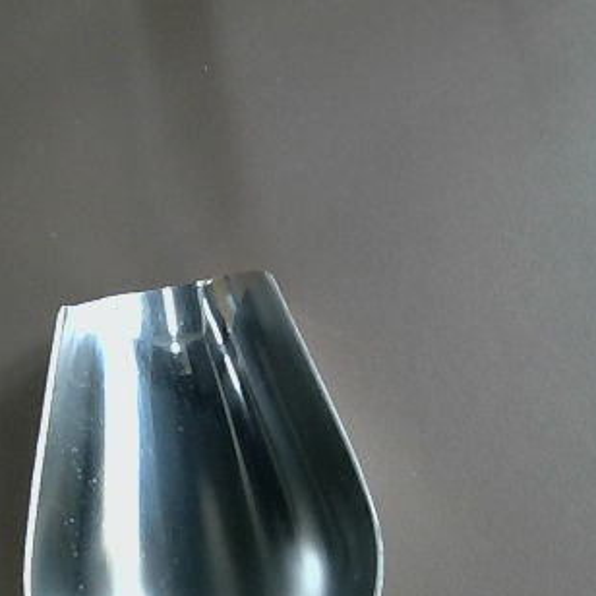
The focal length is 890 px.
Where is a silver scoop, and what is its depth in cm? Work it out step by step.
Position in the image: (204, 548)
Edge pixels: (26, 569), (380, 569)
Span in pixels = 380 − 26 = 354 px
Physical span ≈ 9.4 cm
Depth = focal length × physical span ÷ span in pixels = 890 × 9.4 ÷ 354 = 23.6 cm
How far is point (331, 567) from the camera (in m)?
0.245
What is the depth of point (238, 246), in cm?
30.5
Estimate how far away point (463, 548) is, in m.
0.272
